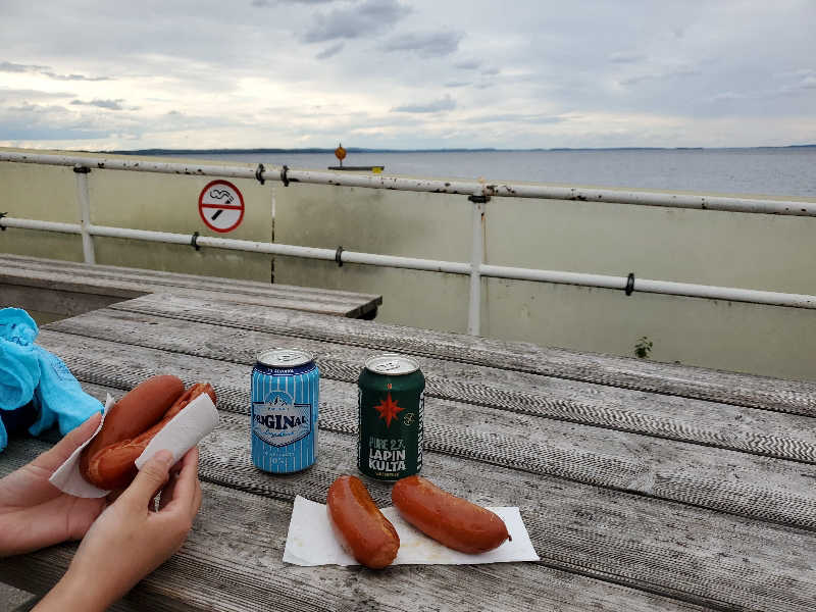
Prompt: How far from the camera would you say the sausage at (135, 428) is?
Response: 84.0 cm

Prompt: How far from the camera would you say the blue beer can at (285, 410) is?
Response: 90.1 cm

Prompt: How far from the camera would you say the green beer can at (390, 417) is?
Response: 89.7 cm

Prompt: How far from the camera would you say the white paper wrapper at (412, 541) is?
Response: 83.0 cm

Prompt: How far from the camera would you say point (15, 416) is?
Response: 99.2 cm

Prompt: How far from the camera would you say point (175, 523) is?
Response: 77.8 cm

